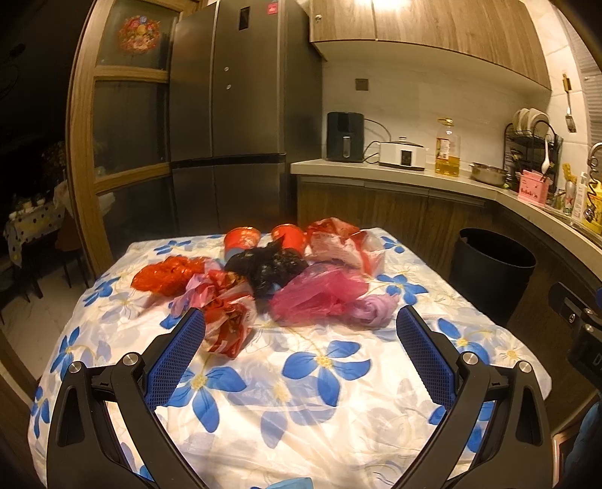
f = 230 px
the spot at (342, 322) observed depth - 30.9 centimetres
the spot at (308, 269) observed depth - 29.3 centimetres
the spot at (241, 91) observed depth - 84.1 centimetres
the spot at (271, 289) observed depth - 33.4 centimetres
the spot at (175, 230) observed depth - 135.3 centimetres
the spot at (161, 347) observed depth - 7.2 centimetres
